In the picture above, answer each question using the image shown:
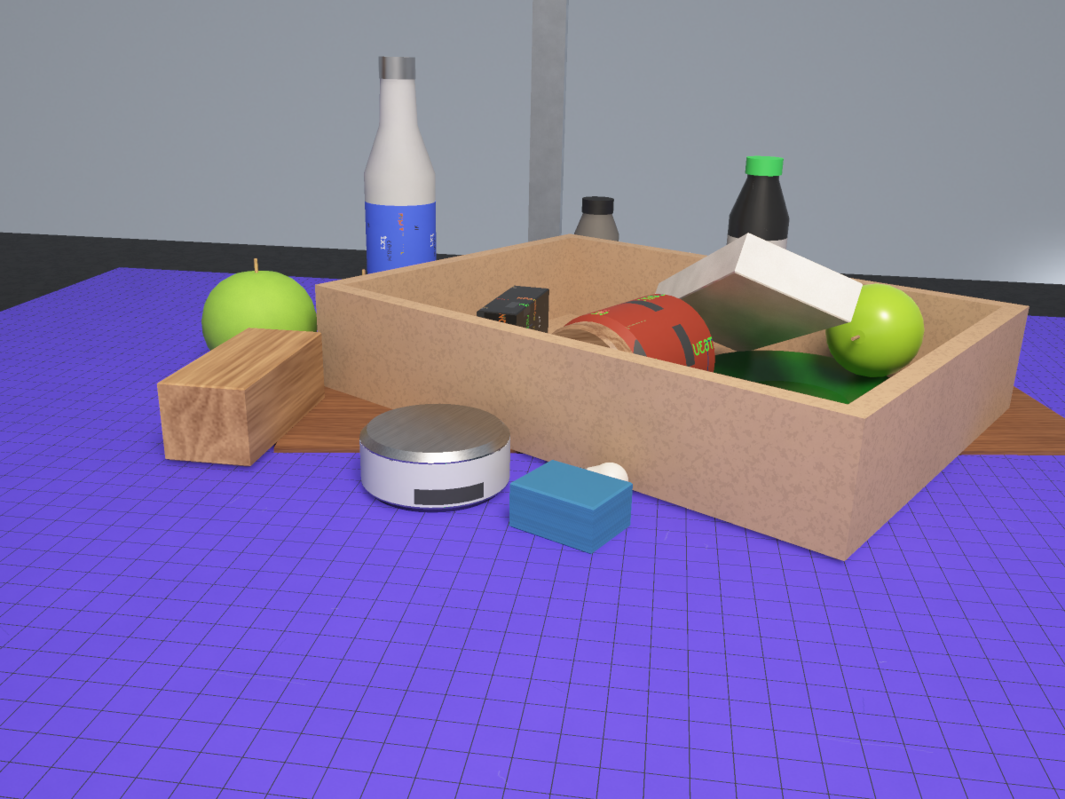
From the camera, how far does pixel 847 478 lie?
467mm

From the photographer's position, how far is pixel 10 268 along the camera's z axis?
4.78 metres

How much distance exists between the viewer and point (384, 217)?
806mm

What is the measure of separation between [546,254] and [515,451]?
12.12 inches

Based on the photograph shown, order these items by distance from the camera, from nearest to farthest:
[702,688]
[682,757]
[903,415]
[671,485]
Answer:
[682,757], [702,688], [903,415], [671,485]

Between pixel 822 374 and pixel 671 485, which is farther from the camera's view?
pixel 822 374

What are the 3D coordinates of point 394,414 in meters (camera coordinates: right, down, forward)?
(-0.081, 0.009, 0.568)

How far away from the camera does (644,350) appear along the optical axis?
58.2 centimetres

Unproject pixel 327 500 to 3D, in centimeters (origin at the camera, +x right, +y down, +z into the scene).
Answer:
(-11.4, 5.6, 53.7)

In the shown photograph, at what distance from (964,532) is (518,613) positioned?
252mm

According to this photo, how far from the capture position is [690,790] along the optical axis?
1.082 ft

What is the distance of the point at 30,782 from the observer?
12.87 inches

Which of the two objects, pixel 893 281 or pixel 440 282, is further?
pixel 893 281

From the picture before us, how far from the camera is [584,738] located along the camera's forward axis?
1.162 feet

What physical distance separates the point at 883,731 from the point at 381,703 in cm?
18.9

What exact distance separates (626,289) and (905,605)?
1.552 ft

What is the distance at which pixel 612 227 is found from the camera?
3.003 feet
